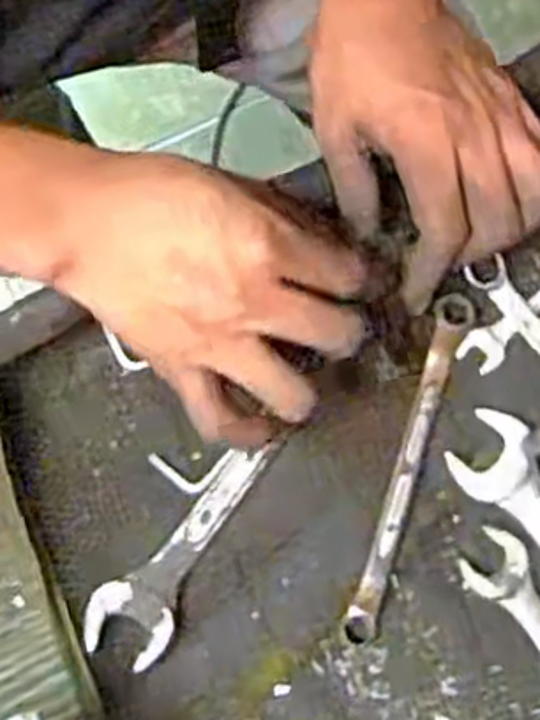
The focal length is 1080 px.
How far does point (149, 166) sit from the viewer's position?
16.87 inches

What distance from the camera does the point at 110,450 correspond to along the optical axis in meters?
0.50

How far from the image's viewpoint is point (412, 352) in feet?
1.62

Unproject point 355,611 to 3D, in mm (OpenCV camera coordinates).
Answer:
(38, 109, 480)

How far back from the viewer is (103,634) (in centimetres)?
48.2

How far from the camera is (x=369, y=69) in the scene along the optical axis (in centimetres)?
44.8

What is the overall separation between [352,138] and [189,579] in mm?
209

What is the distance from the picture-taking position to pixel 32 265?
436 mm

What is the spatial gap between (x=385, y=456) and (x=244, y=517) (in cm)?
6.9

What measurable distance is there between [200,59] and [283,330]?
193 mm

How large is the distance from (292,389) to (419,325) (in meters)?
0.09

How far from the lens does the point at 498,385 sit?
49.5 cm

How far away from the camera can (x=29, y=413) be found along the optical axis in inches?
20.13

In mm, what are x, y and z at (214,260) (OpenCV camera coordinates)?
(-21, -39, 421)

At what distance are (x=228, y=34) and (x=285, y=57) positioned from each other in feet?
0.27

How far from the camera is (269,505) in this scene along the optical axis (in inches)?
19.50

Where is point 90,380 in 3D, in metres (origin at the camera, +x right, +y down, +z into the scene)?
(-0.083, 0.009, 0.514)

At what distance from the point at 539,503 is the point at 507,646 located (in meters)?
0.06
